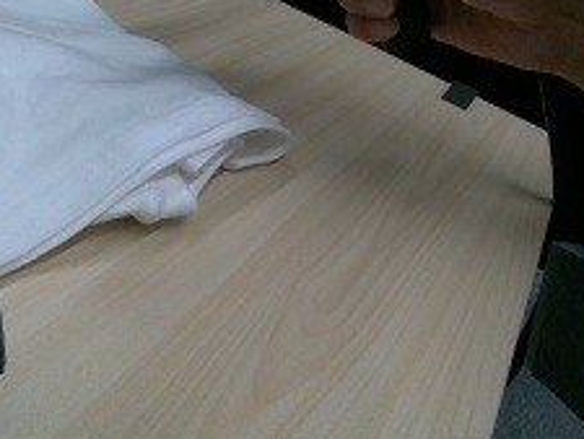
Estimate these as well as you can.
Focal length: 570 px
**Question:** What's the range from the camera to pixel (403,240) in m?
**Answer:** 0.275 m

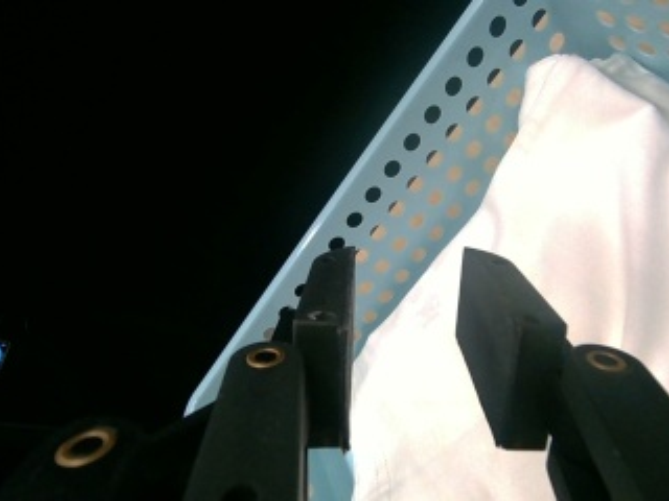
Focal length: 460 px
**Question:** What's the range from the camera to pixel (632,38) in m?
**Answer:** 0.184 m

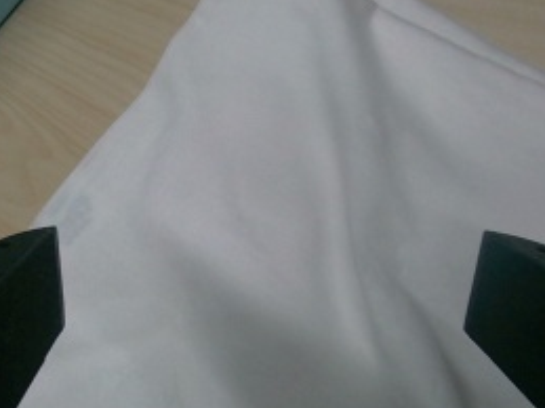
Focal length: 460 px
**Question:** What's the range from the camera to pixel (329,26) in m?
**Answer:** 0.148 m

